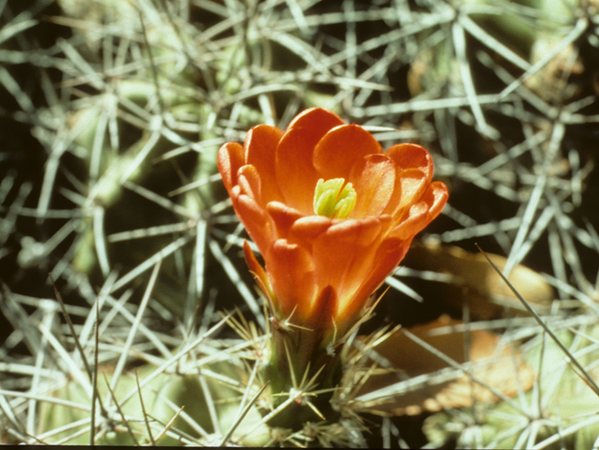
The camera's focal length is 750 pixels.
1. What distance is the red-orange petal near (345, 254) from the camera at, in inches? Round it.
About 5in.
